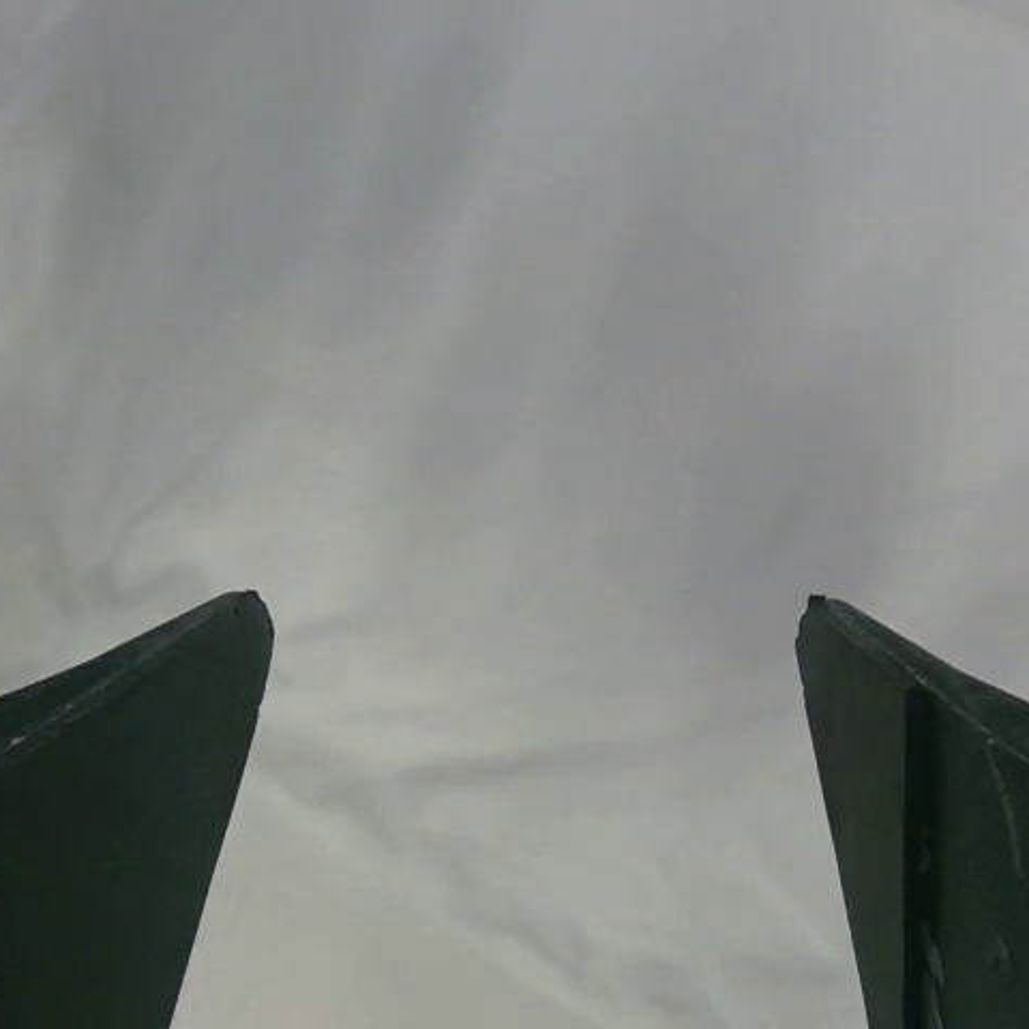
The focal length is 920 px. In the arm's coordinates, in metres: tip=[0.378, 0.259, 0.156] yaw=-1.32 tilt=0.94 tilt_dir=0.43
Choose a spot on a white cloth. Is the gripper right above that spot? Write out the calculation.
White cloth: pixel (541, 331)
Going straight down, the gripper lands at: (655, 584)
Offset right in the picture ≈ -0.035 m
Offset up in the picture ≈ 0.080 m
Picture right, in the arm's axes = (cos(yaw), sin(yaw)) = (cos(-1.32), sin(-1.32)) = (0.248, -0.969)
Picture up, in the arm's axes = (-sin(yaw), cos(yaw)) = (0.969, 0.248)
Move = offset right × picture right + offset up × picture up = -0.035 × (0.248, -0.969) + 0.080 × (0.969, 0.248) = (0.069, 0.054) m
New position = tip + move = (0.378, 0.259) + (0.069, 0.054) = (0.447, 0.313) m
Distance to move = √(0.069² + 0.054²) = 0.088 m
Lined up (within 0.02 m)? 0.088 ≥ 0.02, so no
